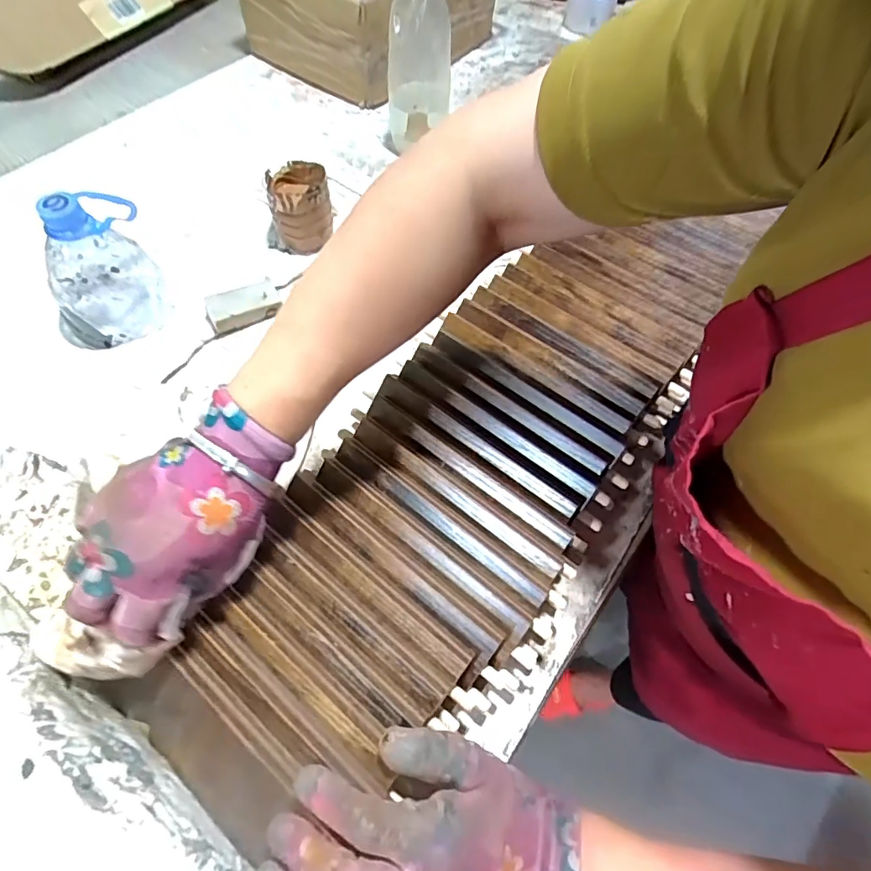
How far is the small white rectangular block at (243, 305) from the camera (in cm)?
50.6
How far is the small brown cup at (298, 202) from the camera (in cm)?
55.3
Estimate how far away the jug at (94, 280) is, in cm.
46.6
